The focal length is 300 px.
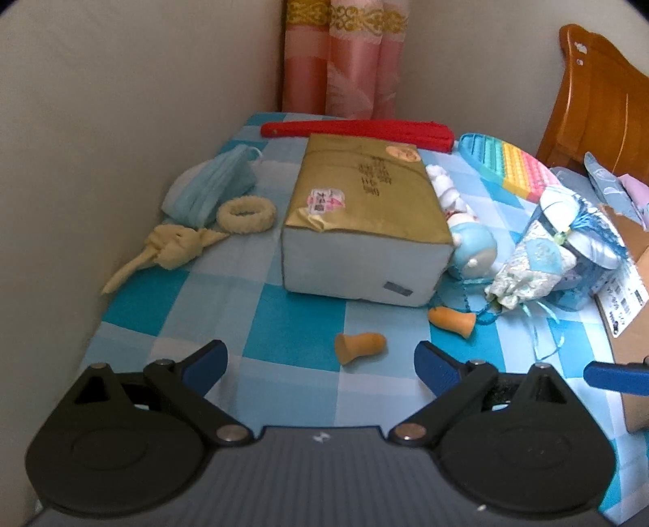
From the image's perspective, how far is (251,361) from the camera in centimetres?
16.3

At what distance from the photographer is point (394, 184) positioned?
7.35 inches

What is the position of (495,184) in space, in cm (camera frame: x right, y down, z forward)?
(23.8, -12.0, 35.2)

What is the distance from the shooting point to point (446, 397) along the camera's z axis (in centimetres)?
7.2

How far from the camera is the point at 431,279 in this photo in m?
0.18

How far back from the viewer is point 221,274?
0.21 meters

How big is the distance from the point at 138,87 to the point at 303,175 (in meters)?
0.15

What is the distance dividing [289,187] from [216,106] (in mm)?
148

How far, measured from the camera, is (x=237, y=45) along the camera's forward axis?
0.30 meters

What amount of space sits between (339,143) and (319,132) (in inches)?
6.85

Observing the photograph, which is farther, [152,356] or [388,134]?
[388,134]

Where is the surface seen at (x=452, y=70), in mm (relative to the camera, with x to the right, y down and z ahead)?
(484, -746, 854)

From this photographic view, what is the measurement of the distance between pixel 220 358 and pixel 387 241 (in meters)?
0.10

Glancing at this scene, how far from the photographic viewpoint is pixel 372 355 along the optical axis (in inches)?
6.79

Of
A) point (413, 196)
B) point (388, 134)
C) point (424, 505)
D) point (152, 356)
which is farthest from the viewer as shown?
point (388, 134)

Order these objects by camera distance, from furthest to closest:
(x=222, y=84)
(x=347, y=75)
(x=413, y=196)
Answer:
(x=347, y=75) → (x=222, y=84) → (x=413, y=196)

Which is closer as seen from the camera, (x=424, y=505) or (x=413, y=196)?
(x=424, y=505)

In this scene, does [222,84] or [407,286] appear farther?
[222,84]

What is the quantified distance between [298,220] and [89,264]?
143 mm

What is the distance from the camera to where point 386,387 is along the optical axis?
6.26 inches

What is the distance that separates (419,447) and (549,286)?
18.4 cm

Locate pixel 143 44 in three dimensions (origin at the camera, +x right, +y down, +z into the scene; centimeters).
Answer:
(-13.0, -16.6, 14.4)

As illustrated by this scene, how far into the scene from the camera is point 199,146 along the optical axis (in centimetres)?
29.0
